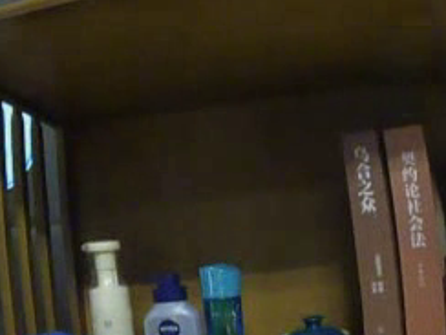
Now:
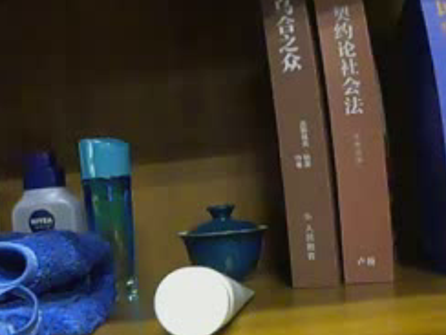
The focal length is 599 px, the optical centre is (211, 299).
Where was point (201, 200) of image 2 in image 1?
[296, 309]
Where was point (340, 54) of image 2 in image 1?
[407, 194]
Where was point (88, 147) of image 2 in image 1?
[207, 273]
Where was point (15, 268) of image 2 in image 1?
out of view
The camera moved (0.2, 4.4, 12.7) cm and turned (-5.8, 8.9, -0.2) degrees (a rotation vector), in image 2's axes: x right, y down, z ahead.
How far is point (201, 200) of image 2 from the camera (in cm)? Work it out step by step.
Match in image 1: (296, 309)
Lens distortion: too large to triangulate
Depth ≈ 58.4 cm
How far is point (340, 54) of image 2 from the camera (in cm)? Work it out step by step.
Match in image 1: (407, 194)
Lens distortion: too large to triangulate
Depth ≈ 40.5 cm
